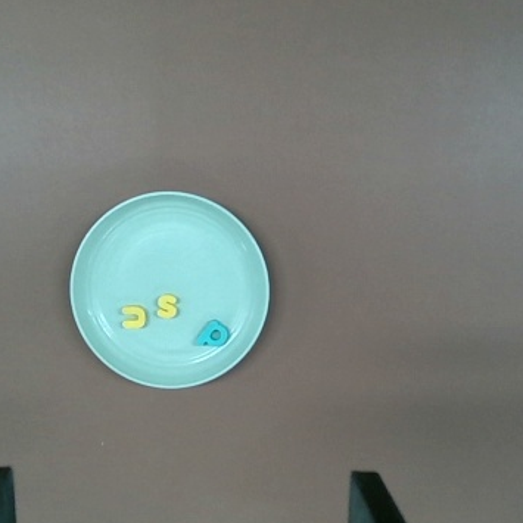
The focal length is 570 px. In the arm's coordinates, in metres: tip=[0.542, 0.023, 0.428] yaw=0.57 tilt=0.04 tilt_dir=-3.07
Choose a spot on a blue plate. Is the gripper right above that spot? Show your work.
Blue plate: pixel (164, 245)
Spot straight below the gripper: (223, 293)
Error right in the picture ≈ -0.060 m
Error up in the picture ≈ 0.051 m
Picture right, in the arm's axes = (cos(yaw), sin(yaw)) = (cos(0.57), sin(0.57)) = (0.842, 0.540)
Picture up, in the arm's axes = (-sin(yaw), cos(yaw)) = (-0.540, 0.842)
Move = error right × picture right + error up × picture up = -0.060 × (0.842, 0.540) + 0.051 × (-0.540, 0.842) = (-0.078, 0.011) m
Target = tip + move = (0.542, 0.023) + (-0.078, 0.011) = (0.464, 0.034) m
Distance to move = √((-0.078)² + 0.011²) = 0.079 m
Lined up (within 0.02 m)? 0.079 ≥ 0.02, so no
